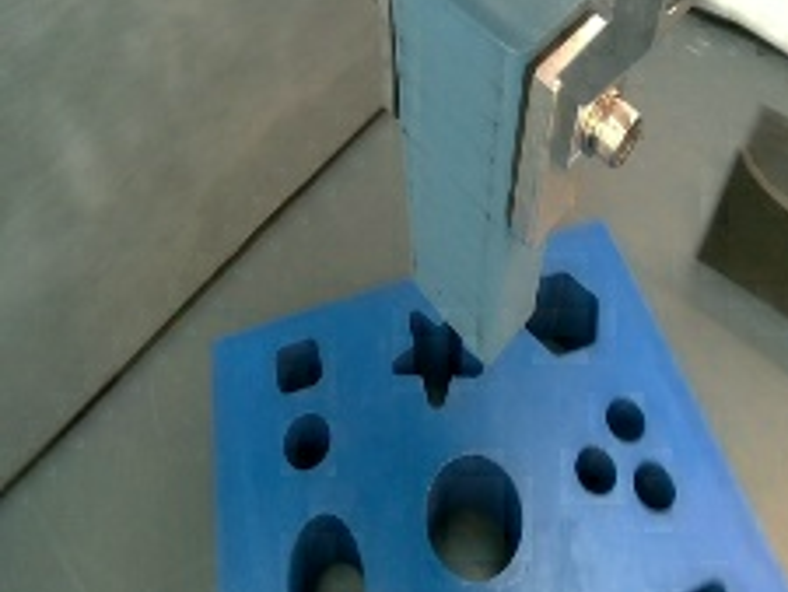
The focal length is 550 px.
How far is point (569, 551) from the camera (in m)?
0.234
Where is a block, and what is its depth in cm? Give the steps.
Location: (562, 520)
Edge pixels: (218, 462), (723, 462)
Apparent span = 723 - 218 = 505 px
True span ≈ 23.5 cm
Distance from the camera = focal length * true span / apparent span = 550 * 23.5 / 505 = 25.6 cm
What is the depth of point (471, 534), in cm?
28.2
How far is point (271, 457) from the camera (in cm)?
25.7
